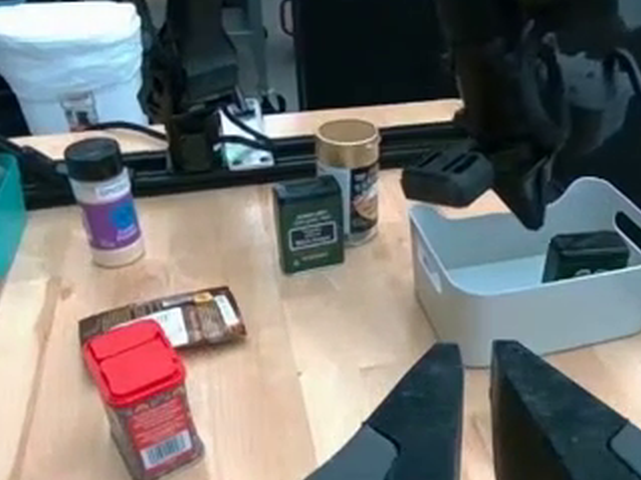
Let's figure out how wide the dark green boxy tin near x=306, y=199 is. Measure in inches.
2.4 in
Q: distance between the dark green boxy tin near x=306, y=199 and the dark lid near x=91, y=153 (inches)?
7.2 in
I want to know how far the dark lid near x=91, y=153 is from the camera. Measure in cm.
54.2 cm
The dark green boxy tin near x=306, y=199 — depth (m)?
0.562 m
